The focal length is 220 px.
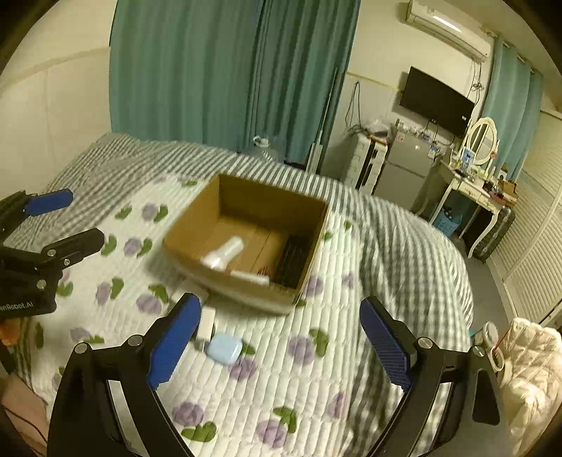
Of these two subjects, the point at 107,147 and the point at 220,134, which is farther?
the point at 220,134

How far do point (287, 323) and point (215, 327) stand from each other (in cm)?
11.9

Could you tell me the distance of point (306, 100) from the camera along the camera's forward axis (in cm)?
183.9

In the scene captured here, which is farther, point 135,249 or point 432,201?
point 432,201

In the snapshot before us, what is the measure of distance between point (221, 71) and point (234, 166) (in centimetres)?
136.2

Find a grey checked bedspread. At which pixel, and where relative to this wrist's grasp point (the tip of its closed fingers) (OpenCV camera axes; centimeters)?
[404,239], offset (27.0, -2.9, 29.2)

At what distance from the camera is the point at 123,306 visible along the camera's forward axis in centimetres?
28.1

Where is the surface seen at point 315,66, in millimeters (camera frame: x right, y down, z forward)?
(334, -1640, 1604)

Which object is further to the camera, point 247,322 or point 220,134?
point 220,134

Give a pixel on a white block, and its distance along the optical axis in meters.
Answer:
(206, 322), 0.294 meters

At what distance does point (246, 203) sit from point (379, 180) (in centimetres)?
159.2

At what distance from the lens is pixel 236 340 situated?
30.3 centimetres

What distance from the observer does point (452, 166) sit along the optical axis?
140.8cm

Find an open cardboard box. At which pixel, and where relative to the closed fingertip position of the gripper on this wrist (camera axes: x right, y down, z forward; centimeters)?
(190, 229), offset (-16.0, -4.9, 22.9)

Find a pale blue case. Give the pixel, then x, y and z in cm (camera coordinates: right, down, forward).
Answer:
(225, 349), at (-8.3, 17.0, 28.8)

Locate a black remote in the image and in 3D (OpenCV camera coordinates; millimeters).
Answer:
[293, 258], at (24, 41, 394)

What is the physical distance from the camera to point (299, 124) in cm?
200.5

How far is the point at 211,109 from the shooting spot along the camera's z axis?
57.13 inches

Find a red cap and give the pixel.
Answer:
[265,271]

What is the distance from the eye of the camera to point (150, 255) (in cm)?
37.1

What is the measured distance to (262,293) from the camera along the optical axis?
0.937 feet

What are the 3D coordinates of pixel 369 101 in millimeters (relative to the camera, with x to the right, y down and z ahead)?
(826, -1253, 1606)

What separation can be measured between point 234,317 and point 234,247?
0.413 feet
